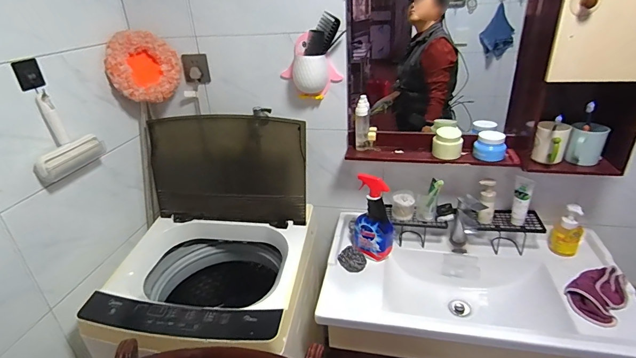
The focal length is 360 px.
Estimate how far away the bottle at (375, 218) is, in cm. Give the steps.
Opposite edges: (378, 177), (371, 259)
True span across the view ≈ 25.1 cm
Span in pixels = sqrt((378 - 371)^2 + (259 - 177)^2) = 82 px
Distance = focal length * true span / span in pixels = 360 * 25.1 / 82 = 110.2 cm
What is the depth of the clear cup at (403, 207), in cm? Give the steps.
Opposite edges: (403, 189), (403, 220)
True span across the view ≈ 10.0 cm
Span in pixels = 220 - 189 = 31 px
Distance = focal length * true span / span in pixels = 360 * 10.0 / 31 = 116.1 cm
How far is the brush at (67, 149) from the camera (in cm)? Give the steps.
Opposite edges: (43, 89), (43, 185)
True span across the view ≈ 25.1 cm
Span in pixels = 185 - 89 = 96 px
Distance = focal length * true span / span in pixels = 360 * 25.1 / 96 = 94.1 cm
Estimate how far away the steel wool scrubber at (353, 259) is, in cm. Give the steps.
Opposite edges: (341, 250), (363, 269)
True span across the view ≈ 8.7 cm
Span in pixels = sqrt((363 - 341)^2 + (269 - 250)^2) = 29 px
Distance = focal length * true span / span in pixels = 360 * 8.7 / 29 = 108.0 cm
